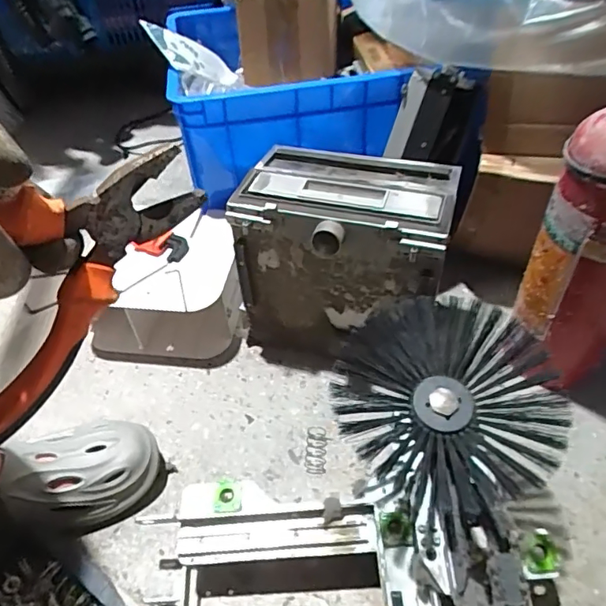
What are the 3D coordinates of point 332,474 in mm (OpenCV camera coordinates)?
(38, 222, 661)

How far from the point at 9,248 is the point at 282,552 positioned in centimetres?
46.3

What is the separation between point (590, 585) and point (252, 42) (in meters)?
0.95

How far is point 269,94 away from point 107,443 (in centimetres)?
53.6

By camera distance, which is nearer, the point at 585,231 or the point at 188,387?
the point at 585,231

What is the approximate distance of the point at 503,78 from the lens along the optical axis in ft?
2.19

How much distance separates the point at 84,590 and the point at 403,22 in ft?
2.92

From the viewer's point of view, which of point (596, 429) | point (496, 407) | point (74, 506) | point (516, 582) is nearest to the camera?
point (516, 582)

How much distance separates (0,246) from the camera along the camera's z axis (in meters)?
0.16

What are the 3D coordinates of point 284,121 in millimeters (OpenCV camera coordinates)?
(-29, -286, 805)

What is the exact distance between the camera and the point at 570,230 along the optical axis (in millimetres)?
573

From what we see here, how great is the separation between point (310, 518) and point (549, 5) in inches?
25.70

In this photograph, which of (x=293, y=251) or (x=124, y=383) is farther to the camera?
(x=124, y=383)

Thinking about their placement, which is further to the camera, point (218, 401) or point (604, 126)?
point (218, 401)

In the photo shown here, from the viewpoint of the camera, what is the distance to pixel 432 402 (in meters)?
0.52

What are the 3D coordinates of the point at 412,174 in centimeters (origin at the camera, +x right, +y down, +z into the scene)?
(14.8, -17.4, 69.4)

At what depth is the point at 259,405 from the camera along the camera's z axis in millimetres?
737

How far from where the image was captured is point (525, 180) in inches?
27.25

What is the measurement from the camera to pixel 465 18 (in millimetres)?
669

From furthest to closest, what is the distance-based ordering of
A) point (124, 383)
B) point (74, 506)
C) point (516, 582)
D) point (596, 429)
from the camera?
point (124, 383) → point (596, 429) → point (74, 506) → point (516, 582)

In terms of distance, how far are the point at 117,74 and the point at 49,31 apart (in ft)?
1.17

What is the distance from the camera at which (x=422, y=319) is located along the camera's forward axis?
0.56 metres

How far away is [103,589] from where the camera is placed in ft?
1.68
